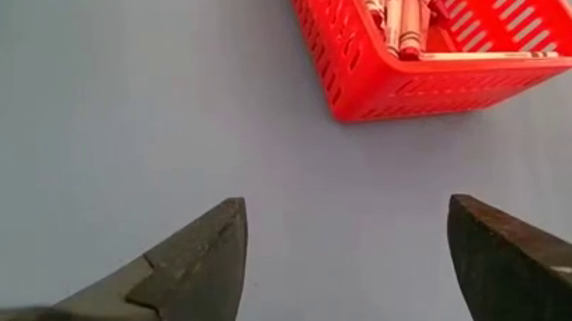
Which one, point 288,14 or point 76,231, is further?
point 288,14

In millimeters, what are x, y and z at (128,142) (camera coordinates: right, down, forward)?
(-55, -6, 163)

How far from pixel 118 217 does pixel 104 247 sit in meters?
0.01

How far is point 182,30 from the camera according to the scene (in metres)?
0.19

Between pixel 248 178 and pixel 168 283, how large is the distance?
103 millimetres

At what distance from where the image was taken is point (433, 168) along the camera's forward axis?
20.2 cm

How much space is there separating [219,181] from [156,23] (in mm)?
75

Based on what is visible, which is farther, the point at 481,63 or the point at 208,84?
the point at 208,84

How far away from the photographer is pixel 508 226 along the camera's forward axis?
84 millimetres

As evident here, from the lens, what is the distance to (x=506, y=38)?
21.1 cm

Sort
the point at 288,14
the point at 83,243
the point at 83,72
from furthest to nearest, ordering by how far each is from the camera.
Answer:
the point at 288,14 > the point at 83,72 > the point at 83,243

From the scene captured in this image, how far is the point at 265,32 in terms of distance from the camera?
0.21m

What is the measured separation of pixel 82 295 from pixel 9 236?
0.09 m

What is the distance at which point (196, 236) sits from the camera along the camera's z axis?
0.09 metres

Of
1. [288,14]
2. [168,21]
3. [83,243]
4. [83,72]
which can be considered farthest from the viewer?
[288,14]

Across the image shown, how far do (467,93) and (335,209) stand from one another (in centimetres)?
7.4

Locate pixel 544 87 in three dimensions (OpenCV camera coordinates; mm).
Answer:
(151, -42, 257)

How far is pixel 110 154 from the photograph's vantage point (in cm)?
15.8

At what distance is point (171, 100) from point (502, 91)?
14.0cm

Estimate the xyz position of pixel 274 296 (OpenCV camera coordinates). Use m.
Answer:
(-0.004, 0.045, 0.154)

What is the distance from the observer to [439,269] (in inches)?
7.01

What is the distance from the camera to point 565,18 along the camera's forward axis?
18.9 cm

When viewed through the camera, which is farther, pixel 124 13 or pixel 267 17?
pixel 267 17
